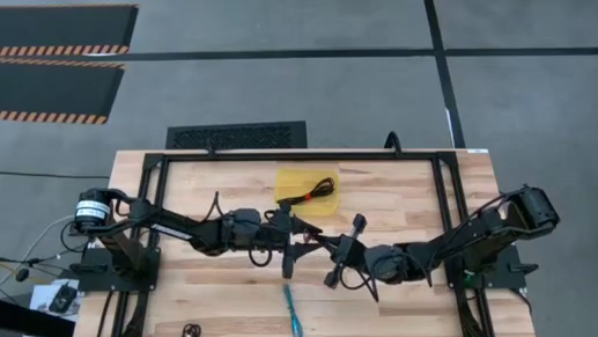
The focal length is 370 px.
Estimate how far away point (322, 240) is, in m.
0.88
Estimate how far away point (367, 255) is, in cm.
81.9
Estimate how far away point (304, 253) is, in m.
0.86
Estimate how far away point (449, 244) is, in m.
0.74
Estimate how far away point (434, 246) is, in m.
0.76
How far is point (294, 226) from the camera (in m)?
0.87
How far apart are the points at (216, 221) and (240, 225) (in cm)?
10.9
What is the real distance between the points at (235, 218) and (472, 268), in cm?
58.4
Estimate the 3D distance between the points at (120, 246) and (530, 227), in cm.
83.0
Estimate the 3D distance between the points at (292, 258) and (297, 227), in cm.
9.0
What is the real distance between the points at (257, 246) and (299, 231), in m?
0.11
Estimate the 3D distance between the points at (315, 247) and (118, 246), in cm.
43.5
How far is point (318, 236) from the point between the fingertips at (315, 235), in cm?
1.3
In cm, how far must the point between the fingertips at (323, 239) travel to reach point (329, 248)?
2.6
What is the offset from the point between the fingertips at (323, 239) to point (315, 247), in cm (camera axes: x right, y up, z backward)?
-2.0, -1.7, 2.1
